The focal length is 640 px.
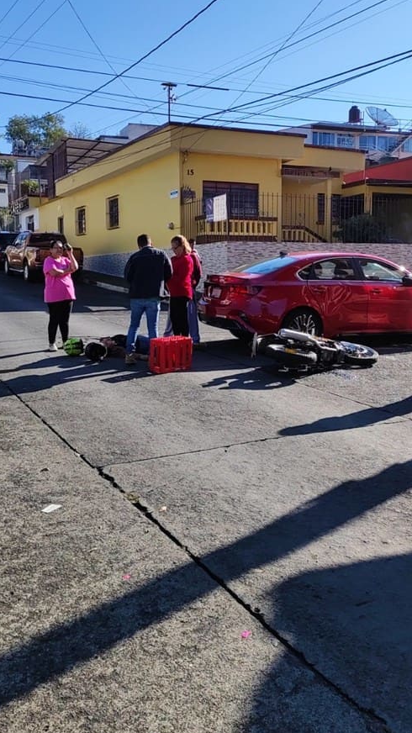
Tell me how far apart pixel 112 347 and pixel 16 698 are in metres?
7.03

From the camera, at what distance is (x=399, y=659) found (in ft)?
9.06

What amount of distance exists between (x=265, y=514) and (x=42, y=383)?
4272mm

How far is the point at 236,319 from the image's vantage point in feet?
31.2

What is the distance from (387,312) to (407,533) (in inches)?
277

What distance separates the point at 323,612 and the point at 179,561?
32.1 inches

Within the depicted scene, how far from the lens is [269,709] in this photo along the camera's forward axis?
2.43m

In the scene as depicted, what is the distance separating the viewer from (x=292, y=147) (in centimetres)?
2026

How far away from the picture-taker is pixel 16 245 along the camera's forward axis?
76.7 ft

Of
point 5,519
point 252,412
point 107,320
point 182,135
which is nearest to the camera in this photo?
point 5,519

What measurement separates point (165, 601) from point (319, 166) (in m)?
20.6

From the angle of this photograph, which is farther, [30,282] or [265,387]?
[30,282]

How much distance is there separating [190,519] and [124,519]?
0.41 m

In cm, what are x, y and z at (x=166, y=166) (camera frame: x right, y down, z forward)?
(-124, -635, 2014)

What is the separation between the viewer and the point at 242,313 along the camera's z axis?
31.0ft

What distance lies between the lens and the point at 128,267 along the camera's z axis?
8.75m

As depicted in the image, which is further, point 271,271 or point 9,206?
point 9,206

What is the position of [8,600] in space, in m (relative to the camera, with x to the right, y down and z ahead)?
(-0.95, 1.12, 3.13)

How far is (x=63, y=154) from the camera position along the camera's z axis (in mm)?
30183

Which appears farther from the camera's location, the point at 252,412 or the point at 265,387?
the point at 265,387

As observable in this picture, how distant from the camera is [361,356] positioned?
877cm

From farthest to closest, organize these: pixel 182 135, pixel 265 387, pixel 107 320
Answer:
pixel 182 135 → pixel 107 320 → pixel 265 387

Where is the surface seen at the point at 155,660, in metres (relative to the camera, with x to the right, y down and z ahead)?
(-0.21, 1.20, 2.70)
